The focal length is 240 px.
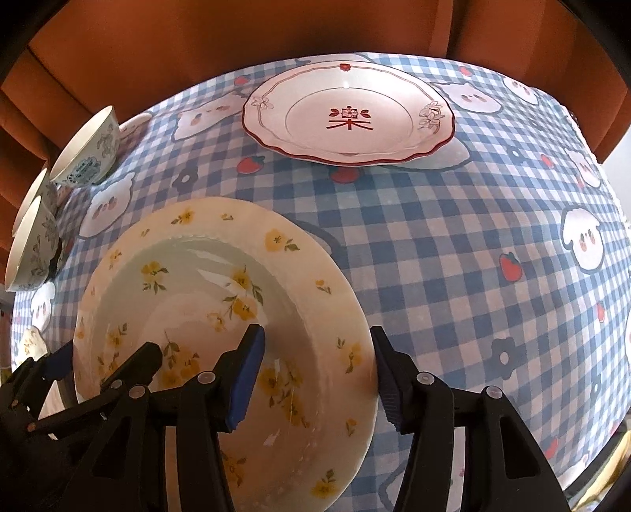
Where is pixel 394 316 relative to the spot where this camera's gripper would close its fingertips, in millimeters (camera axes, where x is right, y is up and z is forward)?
(45, 10, 2)

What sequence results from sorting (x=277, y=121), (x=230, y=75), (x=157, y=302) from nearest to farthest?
(x=157, y=302)
(x=277, y=121)
(x=230, y=75)

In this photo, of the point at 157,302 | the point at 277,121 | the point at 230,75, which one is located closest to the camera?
the point at 157,302

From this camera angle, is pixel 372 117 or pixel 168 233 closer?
pixel 168 233

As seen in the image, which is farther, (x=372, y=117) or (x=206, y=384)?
(x=372, y=117)

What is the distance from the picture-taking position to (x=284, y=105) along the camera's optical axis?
0.186 m

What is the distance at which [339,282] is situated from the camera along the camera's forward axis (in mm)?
106

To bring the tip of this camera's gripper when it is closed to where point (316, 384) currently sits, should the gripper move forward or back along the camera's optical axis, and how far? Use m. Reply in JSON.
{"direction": "back", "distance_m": 0.036}

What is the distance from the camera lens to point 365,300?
0.136 meters

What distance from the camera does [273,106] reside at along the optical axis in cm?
17.9

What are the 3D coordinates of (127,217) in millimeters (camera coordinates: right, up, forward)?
(-181, 52, 181)

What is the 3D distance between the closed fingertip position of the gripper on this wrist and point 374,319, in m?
0.034

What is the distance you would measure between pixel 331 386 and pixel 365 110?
0.221 meters

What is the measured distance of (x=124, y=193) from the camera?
0.195 metres

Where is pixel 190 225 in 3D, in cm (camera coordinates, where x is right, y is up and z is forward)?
(-6.9, 2.5, 12.3)

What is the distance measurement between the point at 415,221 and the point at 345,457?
14.3 centimetres

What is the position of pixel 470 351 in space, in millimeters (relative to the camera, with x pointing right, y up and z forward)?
(94, -49, 118)

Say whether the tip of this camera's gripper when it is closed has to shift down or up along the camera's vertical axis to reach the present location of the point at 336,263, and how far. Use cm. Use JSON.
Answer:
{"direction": "up", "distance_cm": 4.0}

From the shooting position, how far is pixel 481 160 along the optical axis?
167mm

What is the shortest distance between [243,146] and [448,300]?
20.5 centimetres

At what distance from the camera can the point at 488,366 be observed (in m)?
0.113

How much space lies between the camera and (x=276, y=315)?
11.6 cm

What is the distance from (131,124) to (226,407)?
439mm

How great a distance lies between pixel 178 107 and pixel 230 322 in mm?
319

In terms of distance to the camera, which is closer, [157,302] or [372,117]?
[157,302]

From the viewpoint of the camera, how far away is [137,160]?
21.4 centimetres

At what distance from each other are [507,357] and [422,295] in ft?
0.250
